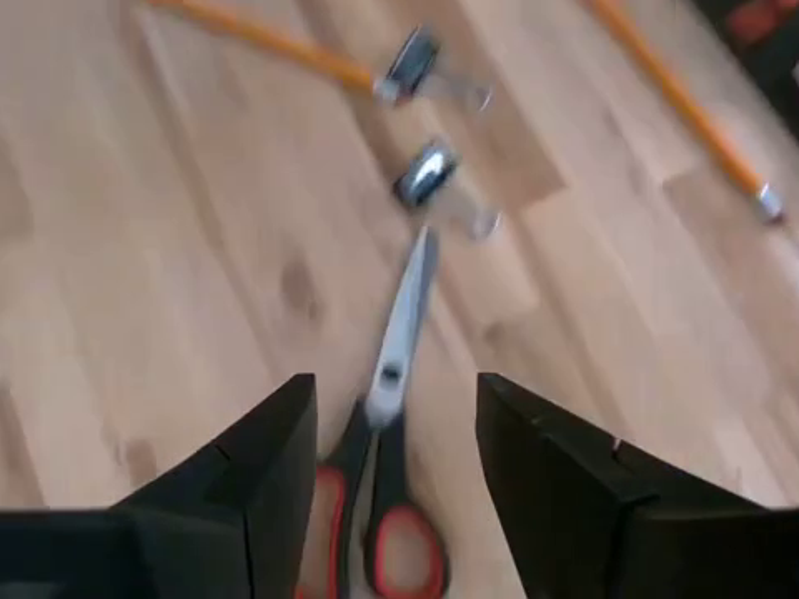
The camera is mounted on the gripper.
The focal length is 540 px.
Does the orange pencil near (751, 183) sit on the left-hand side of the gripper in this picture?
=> nope
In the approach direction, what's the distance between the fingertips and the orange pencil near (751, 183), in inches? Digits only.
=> 7.3
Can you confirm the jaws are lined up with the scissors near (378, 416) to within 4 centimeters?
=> nope
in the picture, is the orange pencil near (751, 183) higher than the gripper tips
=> yep
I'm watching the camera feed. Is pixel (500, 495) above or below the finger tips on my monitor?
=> below
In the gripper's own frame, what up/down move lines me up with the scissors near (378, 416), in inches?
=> 3.5 down
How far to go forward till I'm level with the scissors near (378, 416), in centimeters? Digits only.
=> 12.7
